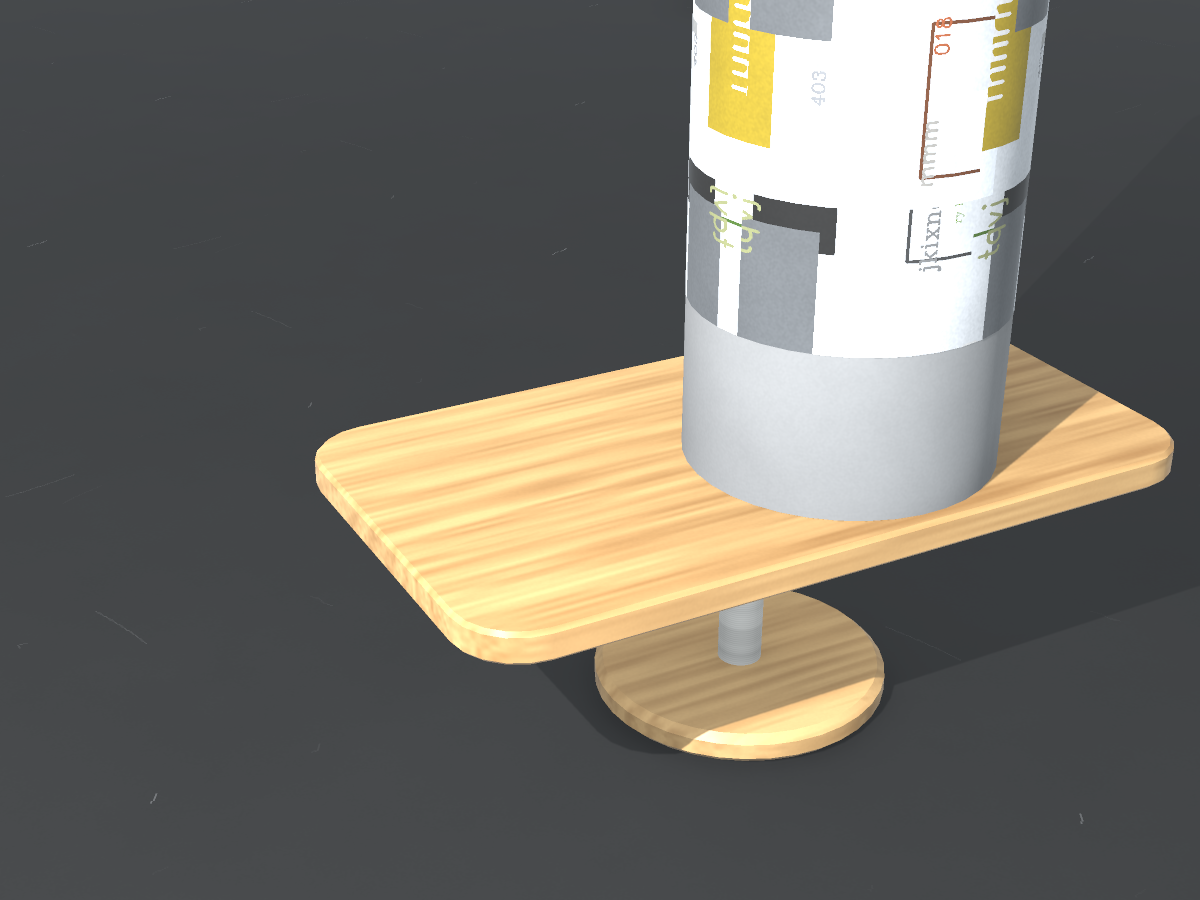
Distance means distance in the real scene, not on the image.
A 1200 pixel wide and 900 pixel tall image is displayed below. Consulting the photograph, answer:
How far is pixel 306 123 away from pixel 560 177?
0.153 metres

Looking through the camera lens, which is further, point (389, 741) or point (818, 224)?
point (389, 741)

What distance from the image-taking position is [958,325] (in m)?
0.400

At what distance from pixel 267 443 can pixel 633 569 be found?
239 millimetres

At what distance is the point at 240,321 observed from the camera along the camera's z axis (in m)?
0.695

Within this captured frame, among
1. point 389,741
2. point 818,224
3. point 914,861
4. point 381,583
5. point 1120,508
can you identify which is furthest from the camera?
point 1120,508

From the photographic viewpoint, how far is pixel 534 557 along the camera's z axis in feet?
1.312

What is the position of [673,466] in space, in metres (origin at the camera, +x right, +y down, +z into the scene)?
(0.017, 0.004, 0.439)

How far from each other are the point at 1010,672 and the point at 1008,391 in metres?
0.074

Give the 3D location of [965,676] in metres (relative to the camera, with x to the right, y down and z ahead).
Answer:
(0.096, 0.059, 0.483)

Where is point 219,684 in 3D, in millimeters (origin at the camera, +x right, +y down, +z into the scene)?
(-98, 61, 478)

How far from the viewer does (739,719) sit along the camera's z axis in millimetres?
452

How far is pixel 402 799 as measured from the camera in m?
0.436

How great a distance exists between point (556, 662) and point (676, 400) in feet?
0.253

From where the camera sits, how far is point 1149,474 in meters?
0.444

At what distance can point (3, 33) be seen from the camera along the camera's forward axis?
108.2 centimetres

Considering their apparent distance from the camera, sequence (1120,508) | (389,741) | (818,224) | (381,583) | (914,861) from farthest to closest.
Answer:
(1120,508) → (381,583) → (389,741) → (914,861) → (818,224)

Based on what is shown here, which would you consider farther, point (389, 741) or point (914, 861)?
point (389, 741)

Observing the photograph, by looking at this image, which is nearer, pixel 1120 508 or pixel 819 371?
pixel 819 371

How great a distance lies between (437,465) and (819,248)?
109 mm

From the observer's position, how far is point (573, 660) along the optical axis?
0.489 metres

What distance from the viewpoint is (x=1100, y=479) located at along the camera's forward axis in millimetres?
437

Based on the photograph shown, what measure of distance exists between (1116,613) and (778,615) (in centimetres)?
9.7
